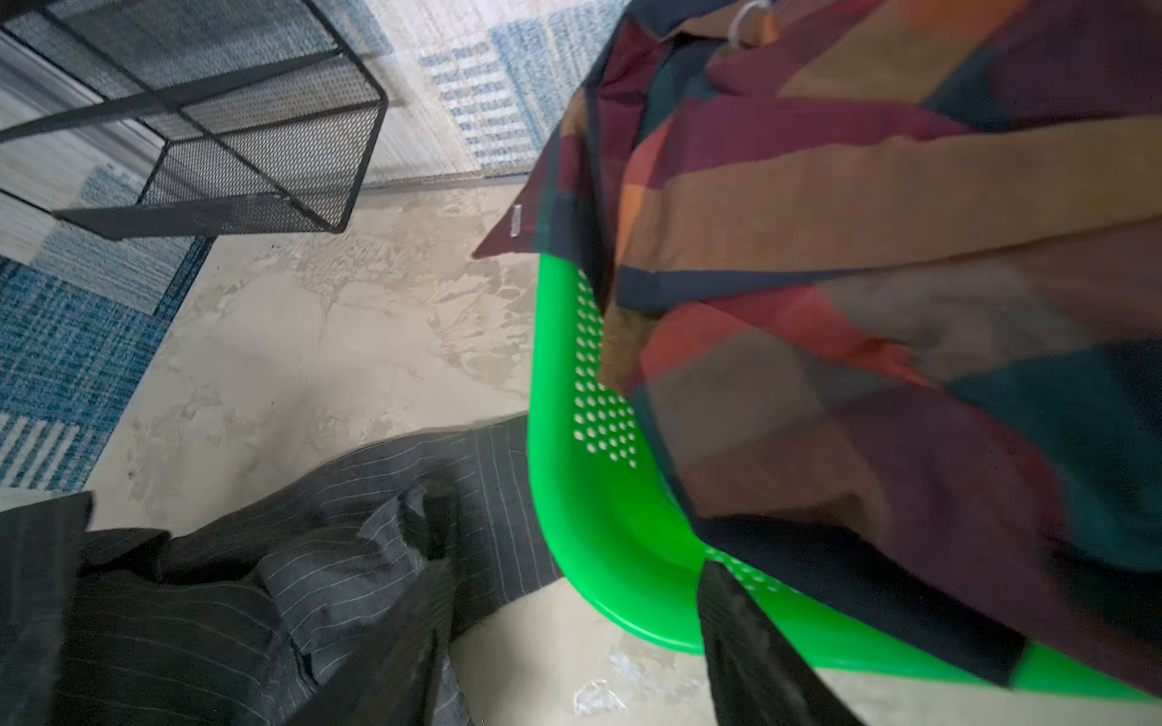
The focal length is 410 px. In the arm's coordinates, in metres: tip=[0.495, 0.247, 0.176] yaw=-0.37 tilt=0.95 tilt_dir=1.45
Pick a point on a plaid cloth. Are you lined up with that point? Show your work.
Plaid cloth: at (881, 251)
Spot straight below the gripper: (627, 581)
Error right in the picture ≈ 0.090 m
Error up in the picture ≈ 0.083 m
Picture right, in the arm's axes = (cos(yaw), sin(yaw)) = (cos(-0.37), sin(-0.37)) = (0.932, -0.362)
Picture up, in the arm's axes = (-sin(yaw), cos(yaw)) = (0.362, 0.932)
Move = error right · picture right + error up · picture up = 0.090 · (0.932, -0.362) + 0.083 · (0.362, 0.932) = (0.114, 0.045) m
Target = tip + move = (0.495, 0.247) + (0.114, 0.045) = (0.609, 0.292) m
Length of the move = √(0.114² + 0.045²) = 0.123 m
Lined up (within 0.02 m)? 0.123 ≥ 0.02, so no
